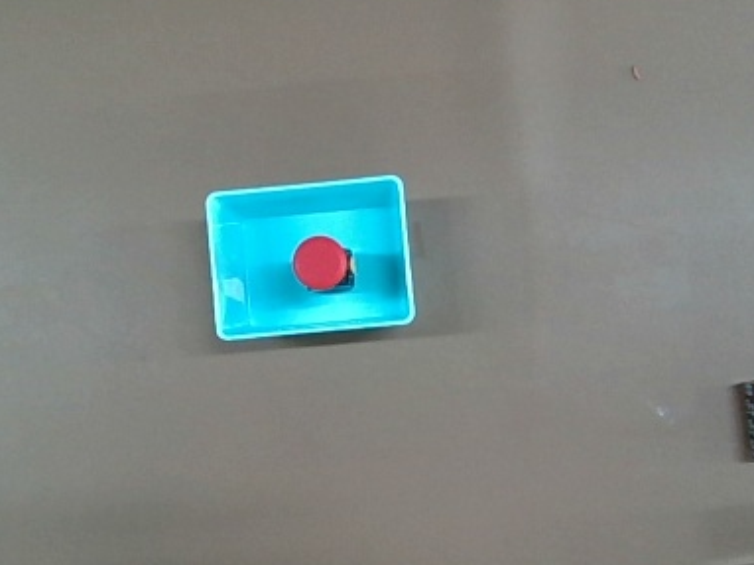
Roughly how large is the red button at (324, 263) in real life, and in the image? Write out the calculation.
True size ≈ 3.9 cm
Edge pixels: (294, 263), (349, 263)
Size in the image = 349 - 294 = 55 px
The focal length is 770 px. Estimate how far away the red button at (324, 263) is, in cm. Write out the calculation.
Distance = focal length × true size / size in the image = 770 × 3.9 / 55 = 54.6 cm
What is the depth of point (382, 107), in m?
0.622
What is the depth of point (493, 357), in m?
0.614
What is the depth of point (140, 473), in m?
0.617
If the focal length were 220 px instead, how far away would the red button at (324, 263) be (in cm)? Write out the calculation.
Distance = focal length × true size / size in the image = 220 × 3.9 / 55 = 15.6 cm
